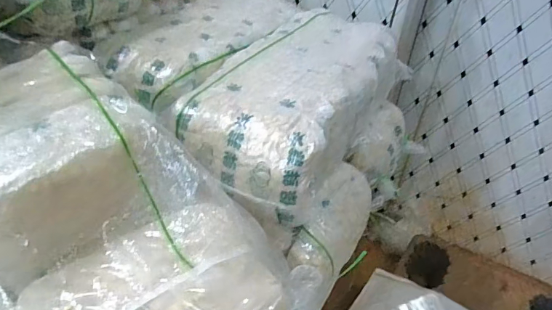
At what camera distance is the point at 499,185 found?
5.536 feet

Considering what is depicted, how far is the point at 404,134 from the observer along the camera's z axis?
1.112 m

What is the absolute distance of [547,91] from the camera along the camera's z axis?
1413 millimetres

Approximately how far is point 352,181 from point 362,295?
2.195ft

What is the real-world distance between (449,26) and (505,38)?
0.189m

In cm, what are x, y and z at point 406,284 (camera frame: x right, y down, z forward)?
(45.9, 45.6, 141.8)

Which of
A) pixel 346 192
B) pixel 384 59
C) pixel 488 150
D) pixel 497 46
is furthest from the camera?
pixel 488 150

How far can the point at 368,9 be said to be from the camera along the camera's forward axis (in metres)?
1.412

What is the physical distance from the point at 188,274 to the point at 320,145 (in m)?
0.295

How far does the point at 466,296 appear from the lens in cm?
141.2

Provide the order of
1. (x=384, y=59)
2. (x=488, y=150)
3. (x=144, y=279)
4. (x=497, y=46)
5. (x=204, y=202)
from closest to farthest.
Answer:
(x=144, y=279)
(x=204, y=202)
(x=384, y=59)
(x=497, y=46)
(x=488, y=150)

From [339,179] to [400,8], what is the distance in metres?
0.774

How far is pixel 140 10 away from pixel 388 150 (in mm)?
698

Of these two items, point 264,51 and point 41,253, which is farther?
point 264,51

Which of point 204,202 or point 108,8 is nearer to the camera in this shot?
point 204,202

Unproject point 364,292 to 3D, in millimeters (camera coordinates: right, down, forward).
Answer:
(300, 468, 1373)

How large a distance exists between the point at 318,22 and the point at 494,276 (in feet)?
3.690

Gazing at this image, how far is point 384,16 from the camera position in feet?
4.530

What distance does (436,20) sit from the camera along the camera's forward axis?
1475 mm

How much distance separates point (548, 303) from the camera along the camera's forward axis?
4.519ft

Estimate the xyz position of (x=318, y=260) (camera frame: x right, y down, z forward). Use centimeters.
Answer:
(7.7, 19.4, 74.0)

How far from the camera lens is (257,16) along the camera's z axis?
101.6cm

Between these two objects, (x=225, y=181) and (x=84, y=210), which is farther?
(x=225, y=181)
